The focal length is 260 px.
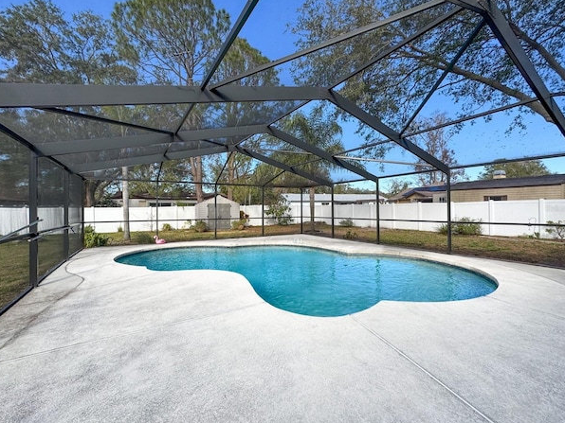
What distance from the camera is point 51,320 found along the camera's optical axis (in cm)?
280

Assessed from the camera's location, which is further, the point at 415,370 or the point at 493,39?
the point at 493,39

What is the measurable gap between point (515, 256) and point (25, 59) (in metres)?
9.99

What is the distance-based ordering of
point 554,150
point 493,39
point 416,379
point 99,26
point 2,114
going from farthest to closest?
1. point 554,150
2. point 493,39
3. point 99,26
4. point 2,114
5. point 416,379

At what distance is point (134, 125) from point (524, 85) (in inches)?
268

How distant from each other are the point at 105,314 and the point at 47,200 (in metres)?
3.23

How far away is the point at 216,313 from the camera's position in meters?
2.96

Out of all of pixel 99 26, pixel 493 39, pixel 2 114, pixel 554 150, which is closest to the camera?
pixel 2 114

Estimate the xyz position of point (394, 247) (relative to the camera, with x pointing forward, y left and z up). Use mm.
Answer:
(7982, -3351, -1074)

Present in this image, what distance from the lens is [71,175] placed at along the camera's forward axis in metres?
6.84

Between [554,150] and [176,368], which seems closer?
[176,368]

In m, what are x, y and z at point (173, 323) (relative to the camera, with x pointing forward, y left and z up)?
(2.72, 1.13, -1.15)

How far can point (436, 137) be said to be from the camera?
796 centimetres

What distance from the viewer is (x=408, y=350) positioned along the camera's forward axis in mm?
2174

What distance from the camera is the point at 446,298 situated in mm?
4534

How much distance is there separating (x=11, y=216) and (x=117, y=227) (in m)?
11.2

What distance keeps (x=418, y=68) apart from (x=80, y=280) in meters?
7.24

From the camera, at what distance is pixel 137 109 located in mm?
4184

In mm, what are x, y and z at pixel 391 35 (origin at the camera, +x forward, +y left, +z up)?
(4251, -1742, 2832)

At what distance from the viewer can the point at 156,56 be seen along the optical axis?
4.78m

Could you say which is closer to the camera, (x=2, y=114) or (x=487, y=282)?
(x=2, y=114)

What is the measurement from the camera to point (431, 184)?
2062 cm

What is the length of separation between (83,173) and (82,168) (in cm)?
128
